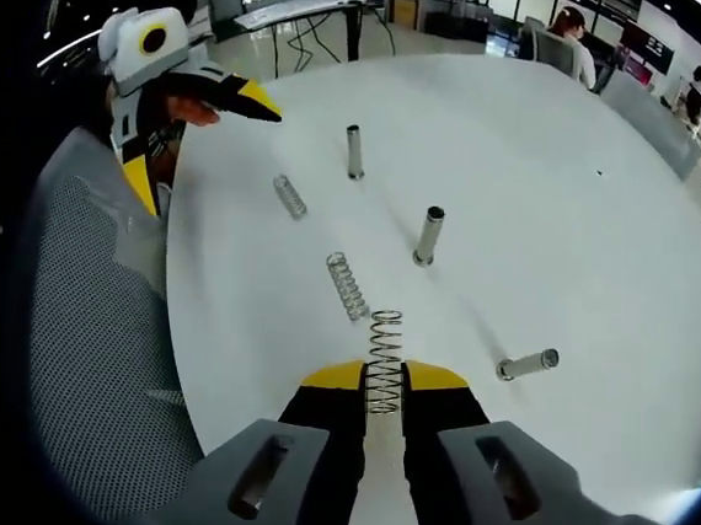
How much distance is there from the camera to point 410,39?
2.675 m

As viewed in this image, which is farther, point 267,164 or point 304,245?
point 267,164

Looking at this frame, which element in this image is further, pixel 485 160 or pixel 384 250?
pixel 485 160

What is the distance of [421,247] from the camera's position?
188mm

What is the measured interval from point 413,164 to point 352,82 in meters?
0.256

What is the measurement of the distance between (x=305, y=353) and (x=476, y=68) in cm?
67.5

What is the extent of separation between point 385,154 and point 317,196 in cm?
9.4

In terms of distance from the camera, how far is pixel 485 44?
266.0cm

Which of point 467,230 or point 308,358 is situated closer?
point 308,358

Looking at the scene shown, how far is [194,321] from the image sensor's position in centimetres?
19.4

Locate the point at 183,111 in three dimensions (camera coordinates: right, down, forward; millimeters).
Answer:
(-171, -146, 188)

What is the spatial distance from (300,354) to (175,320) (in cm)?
12.8

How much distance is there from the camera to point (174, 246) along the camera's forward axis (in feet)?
0.772

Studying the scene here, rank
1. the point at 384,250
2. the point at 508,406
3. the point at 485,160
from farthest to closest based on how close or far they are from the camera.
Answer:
the point at 485,160 → the point at 384,250 → the point at 508,406

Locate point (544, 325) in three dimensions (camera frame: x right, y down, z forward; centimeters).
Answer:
(15.6, 5.4, 16.5)

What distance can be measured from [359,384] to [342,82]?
0.474 metres

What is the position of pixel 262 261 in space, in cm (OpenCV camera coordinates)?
(-7.6, -0.1, 21.6)

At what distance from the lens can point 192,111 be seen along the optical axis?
19.1cm

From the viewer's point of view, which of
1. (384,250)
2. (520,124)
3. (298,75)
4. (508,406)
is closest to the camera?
(508,406)

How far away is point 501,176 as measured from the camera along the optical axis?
0.249m

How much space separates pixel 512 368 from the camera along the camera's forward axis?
14.3cm

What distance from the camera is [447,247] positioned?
208mm

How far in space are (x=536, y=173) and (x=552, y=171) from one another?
0.037m
